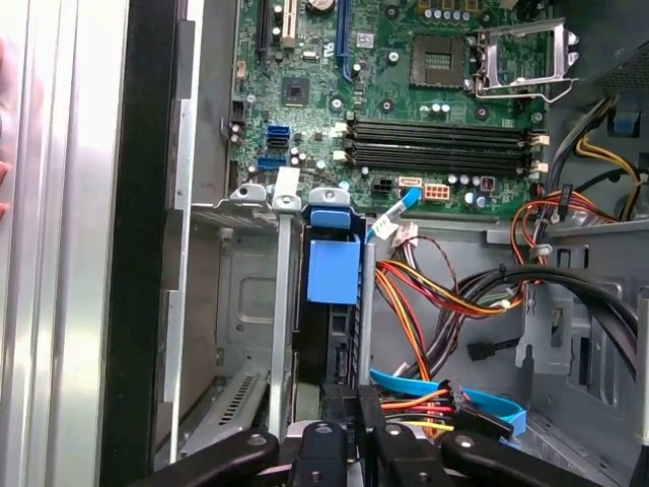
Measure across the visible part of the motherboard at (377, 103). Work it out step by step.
Actual size ≈ 24.3 cm
Edge pixels: (234, 97), (544, 111)
Size in the image = √((544 - 234)² + (111 - 97)²) = 310 px
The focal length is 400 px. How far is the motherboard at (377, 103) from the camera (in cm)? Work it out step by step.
Distance from the camera = focal length · actual size / size in the image = 400 · 24.3 / 310 = 31.4 cm
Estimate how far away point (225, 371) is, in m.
0.320
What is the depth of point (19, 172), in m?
0.327
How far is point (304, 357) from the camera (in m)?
0.173
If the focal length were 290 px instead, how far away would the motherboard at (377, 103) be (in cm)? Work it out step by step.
Distance from the camera = focal length · actual size / size in the image = 290 · 24.3 / 310 = 22.7 cm
